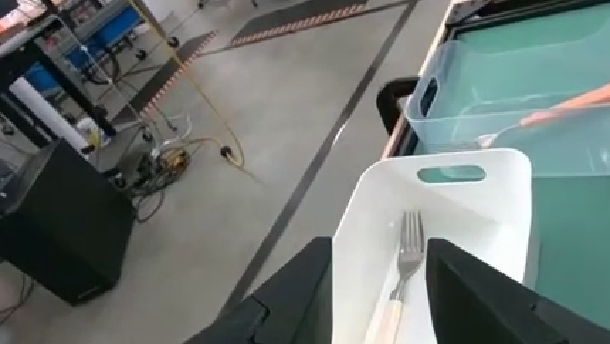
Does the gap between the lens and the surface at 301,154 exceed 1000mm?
yes
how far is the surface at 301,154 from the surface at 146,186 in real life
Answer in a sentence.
They're about 1030mm apart.
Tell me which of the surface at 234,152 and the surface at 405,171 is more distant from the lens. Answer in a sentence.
The surface at 234,152 sits farther back.
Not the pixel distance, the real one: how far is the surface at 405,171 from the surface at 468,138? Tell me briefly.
Around 71mm.
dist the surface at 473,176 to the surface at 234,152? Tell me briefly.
2300mm
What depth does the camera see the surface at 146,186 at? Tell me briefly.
Roughly 2742mm.
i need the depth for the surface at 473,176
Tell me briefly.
Somewhere near 368mm.
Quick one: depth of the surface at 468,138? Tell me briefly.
397mm from the camera.
